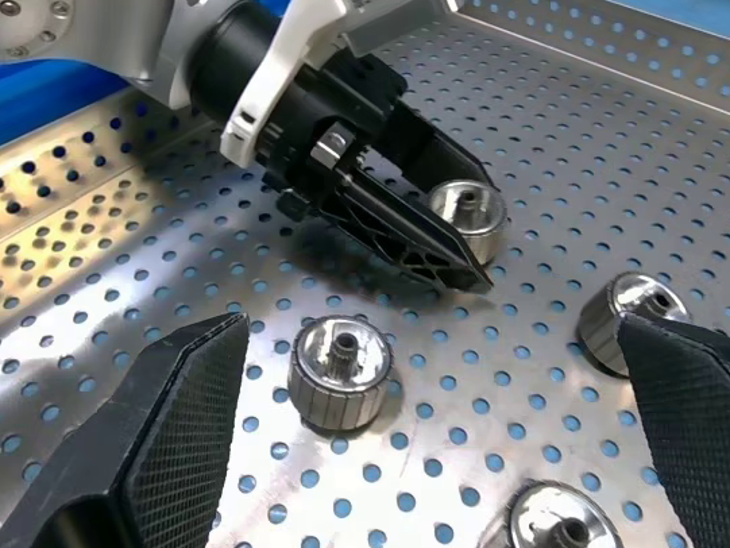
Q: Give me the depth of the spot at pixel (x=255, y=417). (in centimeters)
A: Roughly 19.6 centimeters.
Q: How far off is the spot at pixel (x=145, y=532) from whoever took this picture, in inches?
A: Estimated at 2.4 inches.
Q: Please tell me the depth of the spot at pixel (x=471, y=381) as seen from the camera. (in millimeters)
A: Its depth is about 206 millimeters.
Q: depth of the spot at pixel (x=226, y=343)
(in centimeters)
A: Around 9.1 centimeters.
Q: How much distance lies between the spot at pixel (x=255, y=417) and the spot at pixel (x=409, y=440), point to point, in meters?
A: It's about 0.057 meters.
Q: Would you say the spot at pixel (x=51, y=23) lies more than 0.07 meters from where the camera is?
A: yes
